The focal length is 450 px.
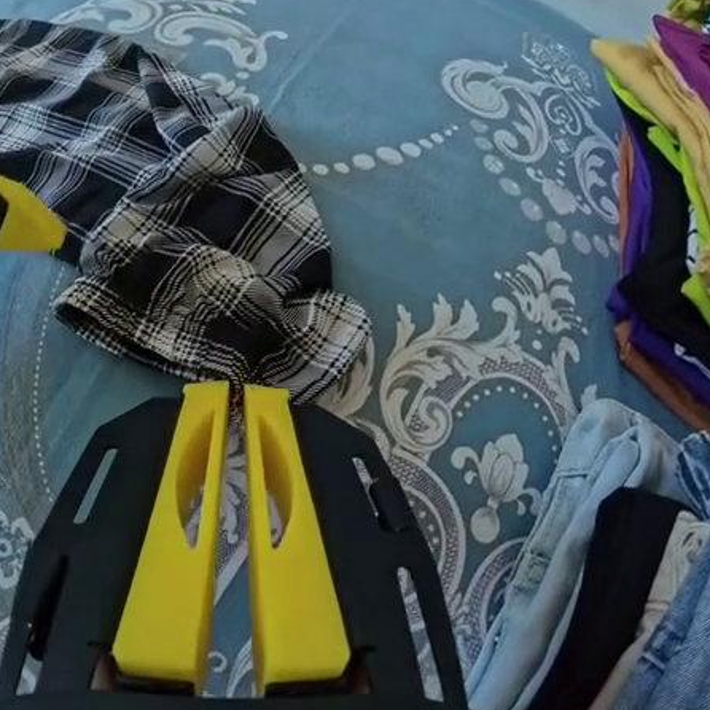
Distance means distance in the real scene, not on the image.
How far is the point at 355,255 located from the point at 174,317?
105 millimetres

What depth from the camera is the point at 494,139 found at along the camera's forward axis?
320 mm

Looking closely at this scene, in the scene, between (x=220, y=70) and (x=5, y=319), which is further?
(x=220, y=70)

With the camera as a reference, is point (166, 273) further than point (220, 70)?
No

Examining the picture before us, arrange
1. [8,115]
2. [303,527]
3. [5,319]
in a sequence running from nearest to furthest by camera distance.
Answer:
[303,527], [5,319], [8,115]

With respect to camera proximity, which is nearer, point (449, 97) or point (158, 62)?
point (158, 62)

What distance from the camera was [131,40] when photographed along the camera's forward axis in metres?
0.284

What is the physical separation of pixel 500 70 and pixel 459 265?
24.2 cm

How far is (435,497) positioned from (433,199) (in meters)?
0.177

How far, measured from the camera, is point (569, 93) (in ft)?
1.262

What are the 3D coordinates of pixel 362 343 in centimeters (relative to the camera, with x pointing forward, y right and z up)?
(21.5, 0.4, 0.6)

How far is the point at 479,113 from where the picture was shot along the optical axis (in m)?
0.329

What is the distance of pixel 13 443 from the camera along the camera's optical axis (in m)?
0.163

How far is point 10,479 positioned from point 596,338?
33.7cm

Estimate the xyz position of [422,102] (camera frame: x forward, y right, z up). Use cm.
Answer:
(31.7, 6.0, 18.8)

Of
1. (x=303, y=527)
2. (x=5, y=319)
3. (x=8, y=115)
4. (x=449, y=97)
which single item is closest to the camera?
(x=303, y=527)

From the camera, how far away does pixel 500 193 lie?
0.974ft

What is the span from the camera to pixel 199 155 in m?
0.229

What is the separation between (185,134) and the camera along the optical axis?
0.241 meters

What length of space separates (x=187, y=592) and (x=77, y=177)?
0.257 metres

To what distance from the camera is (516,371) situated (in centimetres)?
24.4

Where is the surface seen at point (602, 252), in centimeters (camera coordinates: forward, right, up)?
(30.4, 18.0, 7.4)

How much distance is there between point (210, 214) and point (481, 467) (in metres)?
0.193
